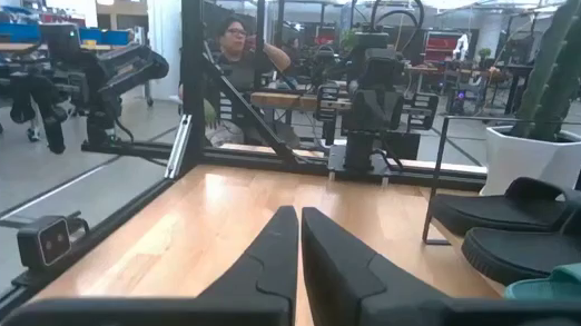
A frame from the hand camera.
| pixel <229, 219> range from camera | 56 centimeters |
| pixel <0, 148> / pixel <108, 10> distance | 212 centimeters |
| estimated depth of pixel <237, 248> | 48 centimeters |
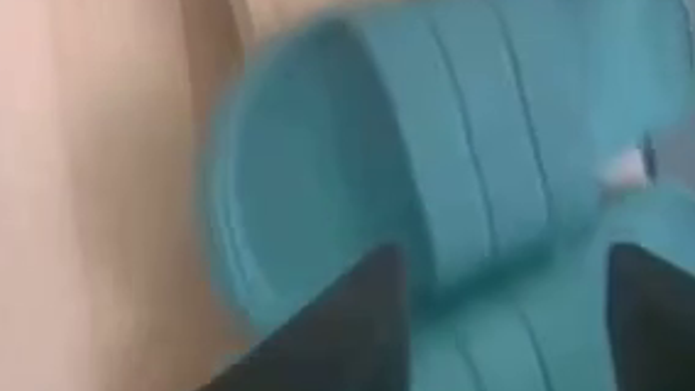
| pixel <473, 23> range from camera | 26 centimeters |
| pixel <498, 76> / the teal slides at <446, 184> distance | 4 centimeters |
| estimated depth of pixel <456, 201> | 25 centimeters |
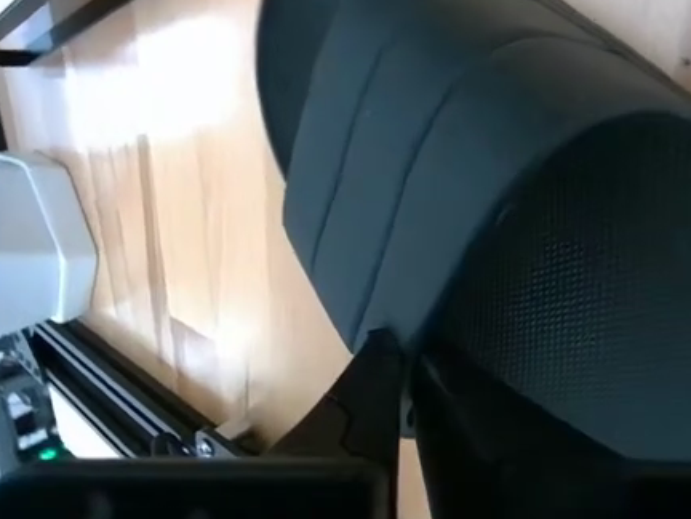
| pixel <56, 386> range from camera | 43 centimeters |
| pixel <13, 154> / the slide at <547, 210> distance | 36 centimeters |
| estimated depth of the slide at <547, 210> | 12 centimeters |
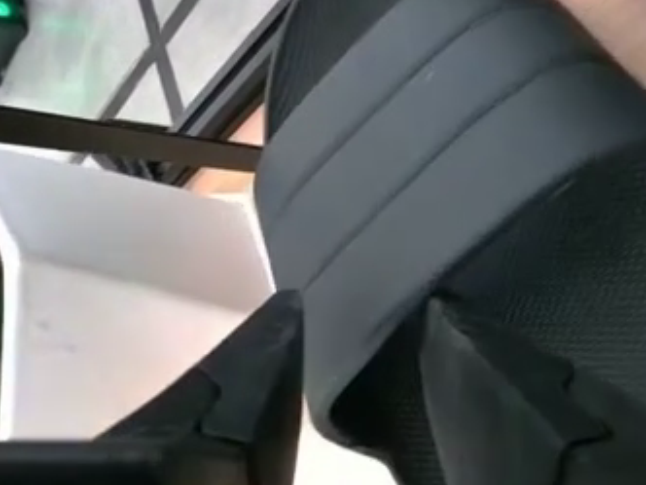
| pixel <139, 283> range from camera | 21 centimeters |
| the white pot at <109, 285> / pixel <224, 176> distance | 11 centimeters |
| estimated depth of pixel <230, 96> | 31 centimeters |
